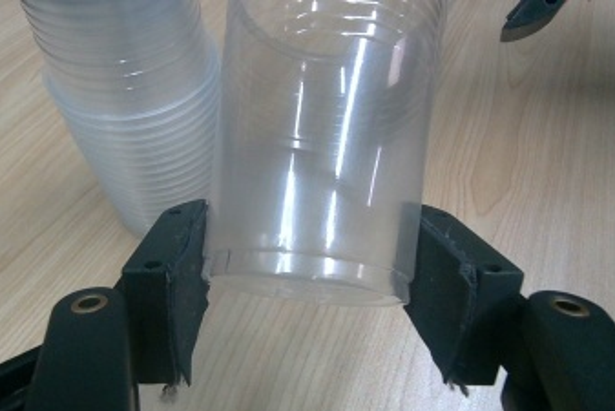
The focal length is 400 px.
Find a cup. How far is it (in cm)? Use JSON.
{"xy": [327, 137], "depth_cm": 7.8}
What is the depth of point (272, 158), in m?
0.08
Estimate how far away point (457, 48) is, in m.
0.32
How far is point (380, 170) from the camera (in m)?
0.08
